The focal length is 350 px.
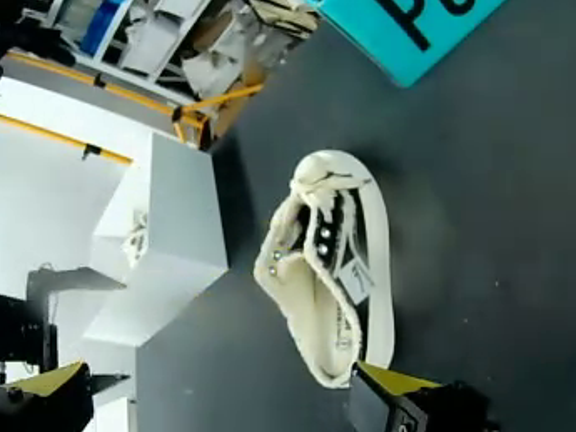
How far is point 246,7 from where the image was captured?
78.30 inches

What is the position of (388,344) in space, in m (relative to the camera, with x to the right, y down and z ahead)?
(0.095, 0.114, 0.299)

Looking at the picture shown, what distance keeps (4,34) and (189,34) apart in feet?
4.456

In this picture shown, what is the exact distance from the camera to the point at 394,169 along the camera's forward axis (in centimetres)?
37.6

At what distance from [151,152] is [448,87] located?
495 mm

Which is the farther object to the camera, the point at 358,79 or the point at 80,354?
the point at 80,354

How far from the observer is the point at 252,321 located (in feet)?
1.541

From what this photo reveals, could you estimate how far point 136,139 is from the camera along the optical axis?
219.6cm

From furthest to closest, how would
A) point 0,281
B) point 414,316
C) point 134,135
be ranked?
point 134,135, point 0,281, point 414,316

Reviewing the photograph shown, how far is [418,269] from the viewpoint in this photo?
319 millimetres

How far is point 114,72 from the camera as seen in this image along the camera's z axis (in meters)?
2.089

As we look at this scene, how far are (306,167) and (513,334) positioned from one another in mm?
256

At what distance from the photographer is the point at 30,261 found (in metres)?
1.362

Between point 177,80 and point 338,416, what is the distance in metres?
2.783

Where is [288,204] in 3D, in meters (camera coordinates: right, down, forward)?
(0.000, -0.012, 0.363)

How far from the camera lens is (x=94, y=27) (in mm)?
1819

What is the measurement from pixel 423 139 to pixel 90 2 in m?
3.214

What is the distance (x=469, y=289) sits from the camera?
273mm

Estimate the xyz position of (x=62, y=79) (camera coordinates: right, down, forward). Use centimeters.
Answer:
(-146.3, -97.7, 190.1)

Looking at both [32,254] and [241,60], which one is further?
[241,60]

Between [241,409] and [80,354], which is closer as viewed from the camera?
[241,409]

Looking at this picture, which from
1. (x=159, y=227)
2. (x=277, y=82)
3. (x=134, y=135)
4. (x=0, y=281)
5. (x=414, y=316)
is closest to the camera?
(x=414, y=316)

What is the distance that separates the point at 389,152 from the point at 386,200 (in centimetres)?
5.8
